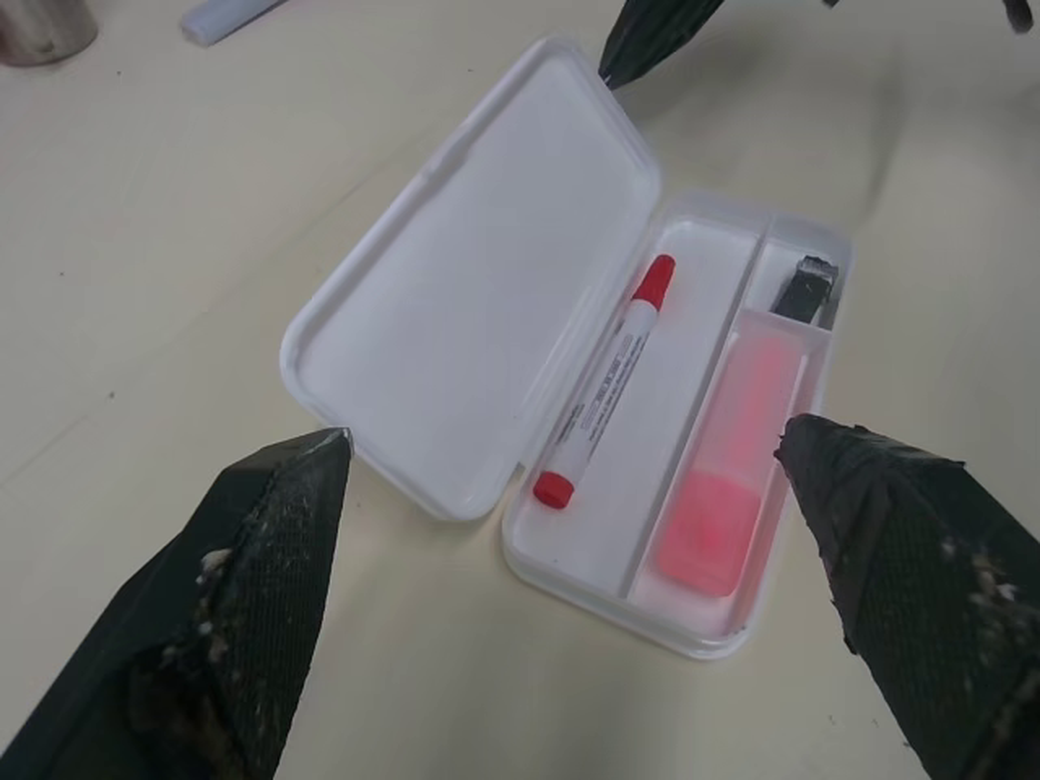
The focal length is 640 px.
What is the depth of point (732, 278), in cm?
27.9
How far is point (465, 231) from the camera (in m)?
0.223
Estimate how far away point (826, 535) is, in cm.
9.0
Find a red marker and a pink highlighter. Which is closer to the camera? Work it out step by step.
Red marker: at (590, 415), depth ≈ 23.4 cm
Pink highlighter: at (712, 515), depth ≈ 20.6 cm
Compare the depths: 20.6 < 23.4
Closer: pink highlighter
